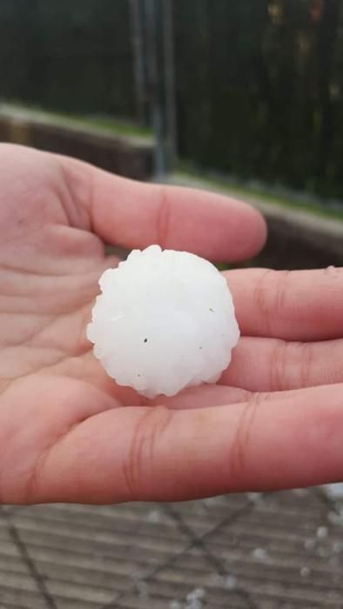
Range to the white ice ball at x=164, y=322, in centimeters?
Looks like 28.4 centimeters.
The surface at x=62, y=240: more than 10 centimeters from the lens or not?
yes
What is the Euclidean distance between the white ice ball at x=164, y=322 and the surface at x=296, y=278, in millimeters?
Approximately 42 millimeters.
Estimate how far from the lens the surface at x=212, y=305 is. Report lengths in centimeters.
28.9 centimeters from the camera.
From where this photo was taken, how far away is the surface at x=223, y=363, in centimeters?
Depth: 28.5 centimeters.
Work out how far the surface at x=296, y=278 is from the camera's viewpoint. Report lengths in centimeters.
About 29.9 centimeters.
